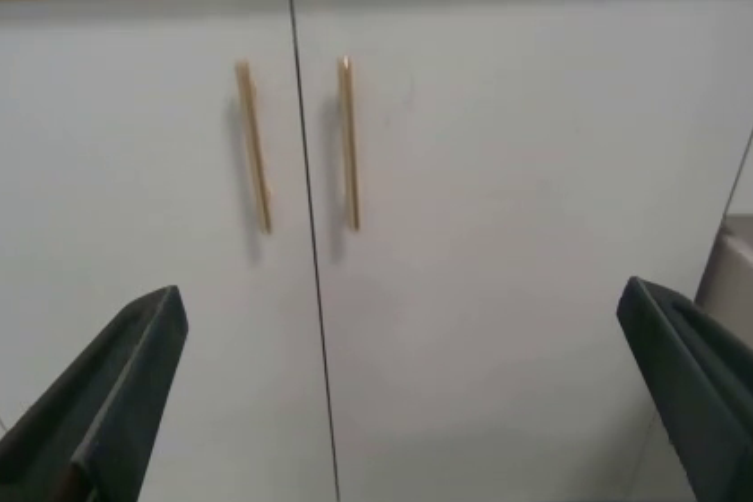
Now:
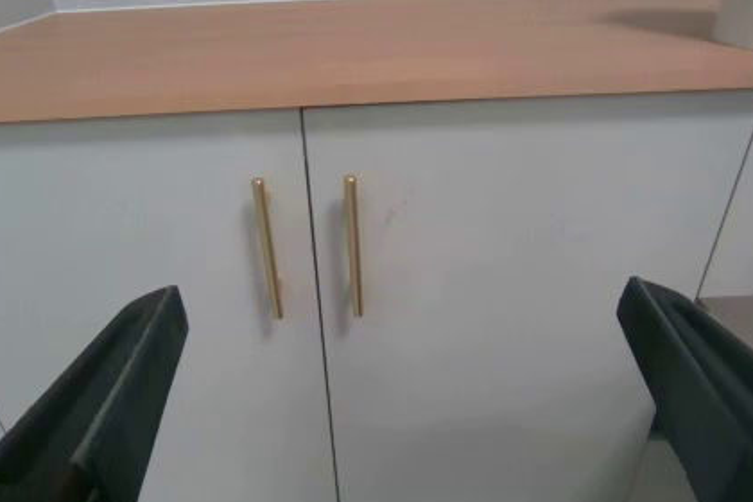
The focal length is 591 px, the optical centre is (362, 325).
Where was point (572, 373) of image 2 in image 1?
[586, 307]
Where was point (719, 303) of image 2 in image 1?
[746, 229]
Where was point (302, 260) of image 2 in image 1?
[293, 168]
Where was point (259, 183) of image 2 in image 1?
[243, 70]
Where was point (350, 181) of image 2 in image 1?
[344, 68]
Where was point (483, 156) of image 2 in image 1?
[491, 43]
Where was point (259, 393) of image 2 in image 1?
[247, 327]
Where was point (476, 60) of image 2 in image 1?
out of view
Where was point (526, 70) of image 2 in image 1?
out of view
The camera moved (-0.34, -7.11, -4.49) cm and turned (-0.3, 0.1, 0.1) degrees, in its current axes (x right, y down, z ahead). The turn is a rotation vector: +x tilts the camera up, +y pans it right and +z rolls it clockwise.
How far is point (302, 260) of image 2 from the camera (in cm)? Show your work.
In image 1: (293, 168)
Lens distortion: small
Without the rotation = (293, 168) rotated by (0.3, -0.1, -0.1) degrees = (292, 165)
Parallax in y = 165 − 260 = -95 px
Pixels from centre = 165 − 325 = -160 px
Depth = (focal length × move down − pixels from centre × move ahead) ÷ parallax = (591 × (-7.11) − (-160) × (-4.49)) ÷ (-95) = (-4202.01 − 718.4) ÷ (-95) = -4920.41 ÷ (-95) = 51.8 cm
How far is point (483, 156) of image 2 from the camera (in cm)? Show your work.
In image 1: (491, 43)
Lens distortion: small
Without the rotation = (491, 43) rotated by (0.3, -0.1, -0.1) degrees = (490, 39)
Parallax in y = 39 − 156 = -117 px
Pixels from centre = 39 − 325 = -286 px
Depth = (focal length × move down − pixels from centre × move ahead) ÷ parallax = (591 × (-7.11) − (-286) × (-4.49)) ÷ (-117) = (-4202.01 − 1284.14) ÷ (-117) = -5486.15 ÷ (-117) = 46.9 cm
